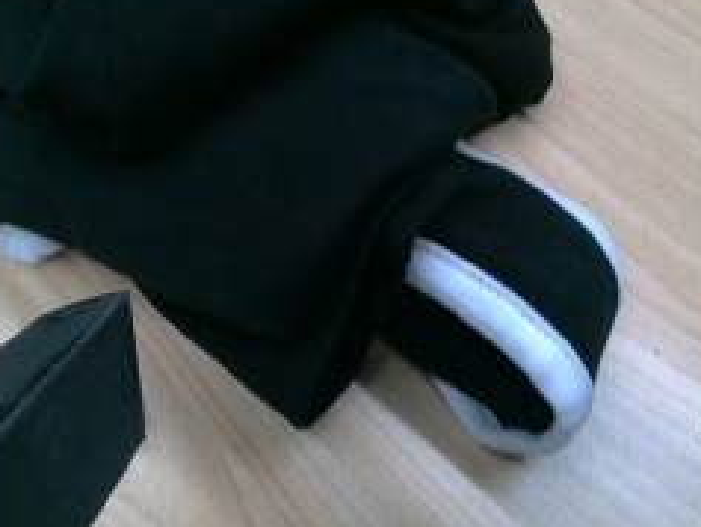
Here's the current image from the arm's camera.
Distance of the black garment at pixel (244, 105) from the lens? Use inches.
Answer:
5.3 in
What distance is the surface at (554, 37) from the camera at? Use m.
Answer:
0.217 m
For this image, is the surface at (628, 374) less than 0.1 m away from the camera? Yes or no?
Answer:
no
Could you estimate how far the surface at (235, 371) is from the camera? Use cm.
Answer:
13.4 cm
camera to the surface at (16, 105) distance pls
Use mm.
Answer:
152 mm
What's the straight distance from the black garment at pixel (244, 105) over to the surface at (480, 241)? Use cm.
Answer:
5.6 cm
